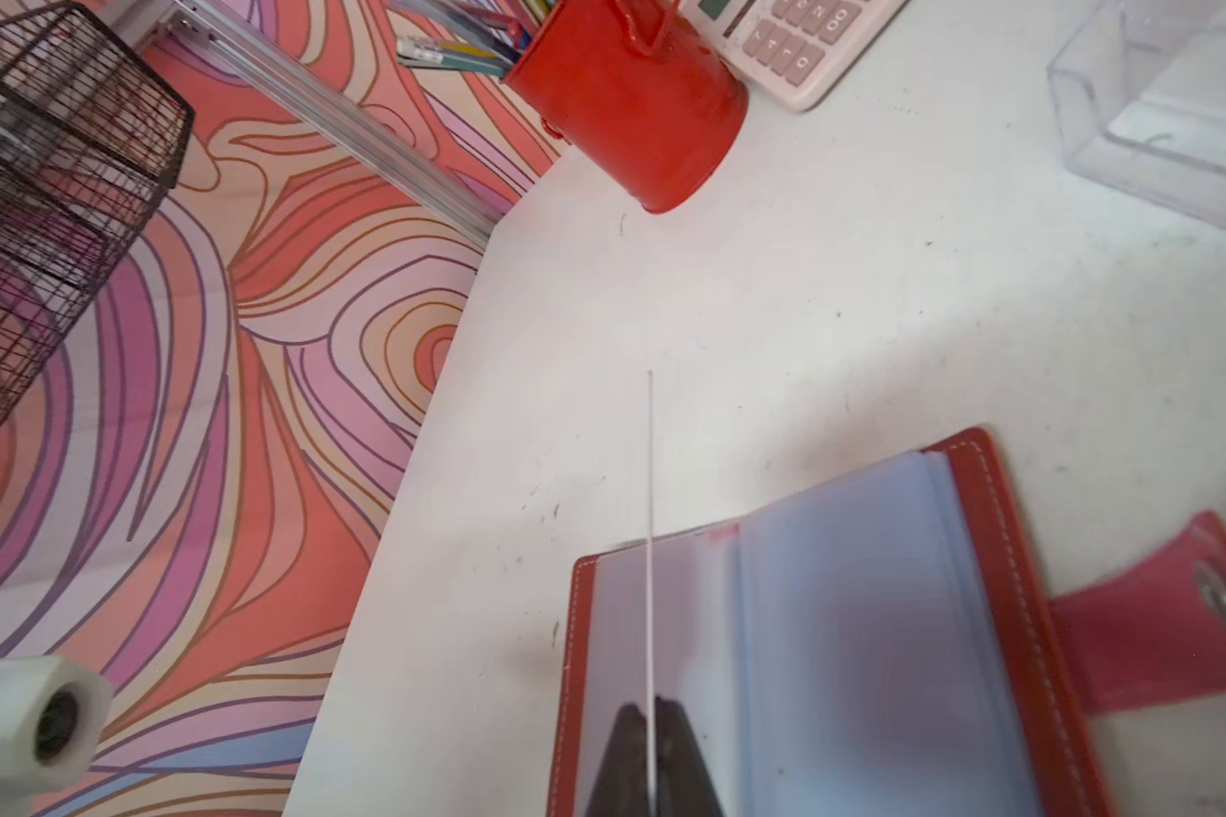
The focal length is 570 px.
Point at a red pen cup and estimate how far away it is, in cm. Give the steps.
Pixel: (622, 76)
Edge pixels: (555, 6), (728, 149)
Size in pixels = sqrt((728 - 555)**2 + (149 - 6)**2) = 224 px
Actual size ~ 11.3 cm
Depth = focal length * actual size / size in pixels = 570 * 11.3 / 224 = 28.8 cm
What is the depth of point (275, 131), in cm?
62.1
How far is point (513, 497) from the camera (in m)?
0.355
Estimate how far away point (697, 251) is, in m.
0.309
